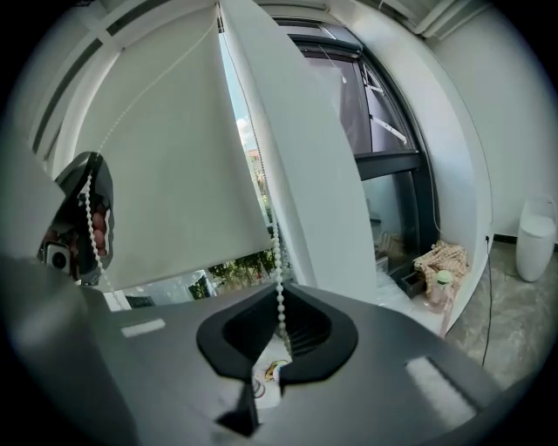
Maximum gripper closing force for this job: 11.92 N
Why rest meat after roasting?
Resting lets the juices settle back through the meat so it stays moist when cut.
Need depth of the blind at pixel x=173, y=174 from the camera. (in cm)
approximately 25.9 cm
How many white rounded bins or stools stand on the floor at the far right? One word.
One
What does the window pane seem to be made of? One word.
Glass
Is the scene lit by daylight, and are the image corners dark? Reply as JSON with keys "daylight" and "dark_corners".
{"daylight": true, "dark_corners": true}
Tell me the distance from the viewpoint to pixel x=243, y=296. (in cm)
approximately 8.0 cm
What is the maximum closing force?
The maximum gripper closing force is 11.92 N.
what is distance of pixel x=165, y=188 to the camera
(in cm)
approximately 25.9 cm
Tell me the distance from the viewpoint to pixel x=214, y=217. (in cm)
approximately 28.0 cm
